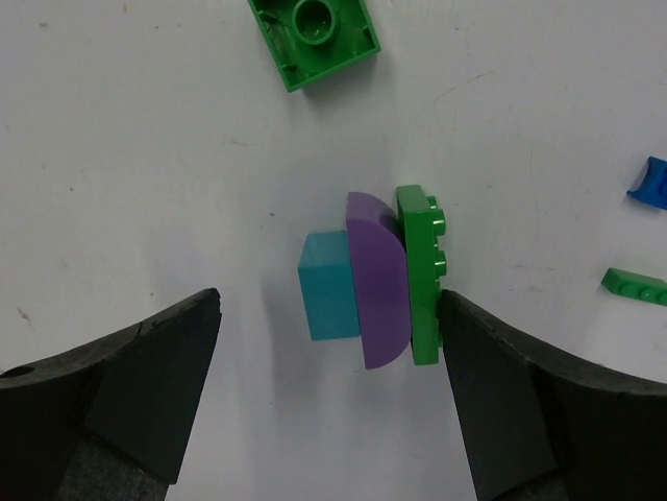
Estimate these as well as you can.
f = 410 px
Input: Which side of the photo is the thin green plate at (636, 287) not on, left or right?
A) right
B) left
Output: B) left
Input: If you scatter-plot the objects' pixel coordinates on matplotlib's default y-up axes without inverting them, which of the teal brick at (331, 285) or the upturned green brick at (314, 36) is plotted higher?
A) the upturned green brick
B) the teal brick
Output: B) the teal brick
